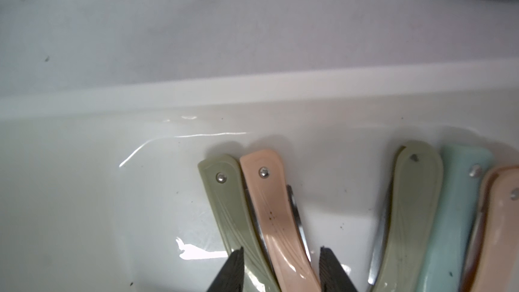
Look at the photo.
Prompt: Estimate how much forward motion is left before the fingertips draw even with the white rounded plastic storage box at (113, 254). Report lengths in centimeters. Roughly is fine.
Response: 2 centimeters

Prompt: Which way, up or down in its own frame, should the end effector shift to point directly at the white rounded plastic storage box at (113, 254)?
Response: down

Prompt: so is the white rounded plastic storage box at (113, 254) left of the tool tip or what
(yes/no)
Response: yes

